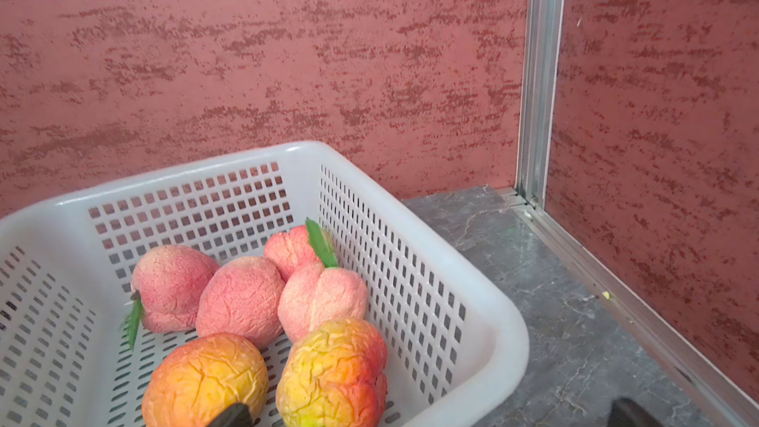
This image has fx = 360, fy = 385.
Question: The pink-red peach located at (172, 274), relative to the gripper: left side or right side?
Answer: The pink-red peach located at (172, 274)? left.

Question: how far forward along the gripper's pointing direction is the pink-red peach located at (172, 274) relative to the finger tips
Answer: 0.172 m along the approach axis.

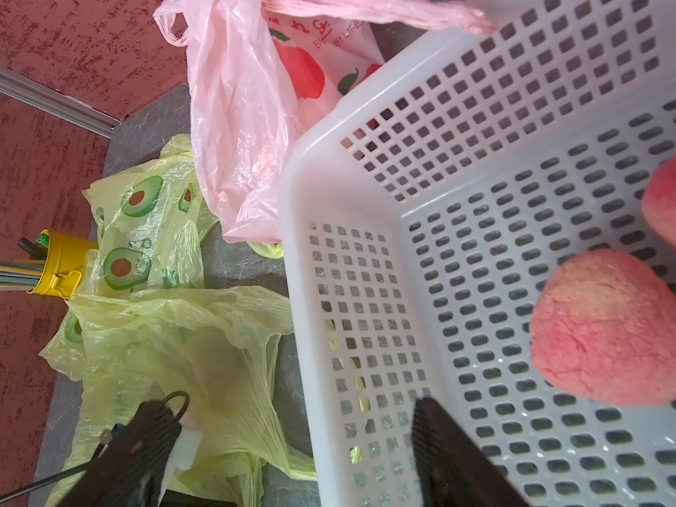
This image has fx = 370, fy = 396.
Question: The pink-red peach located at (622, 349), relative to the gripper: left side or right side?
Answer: The pink-red peach located at (622, 349)? right.

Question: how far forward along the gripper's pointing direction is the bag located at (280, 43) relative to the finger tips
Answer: 0.197 m along the approach axis.

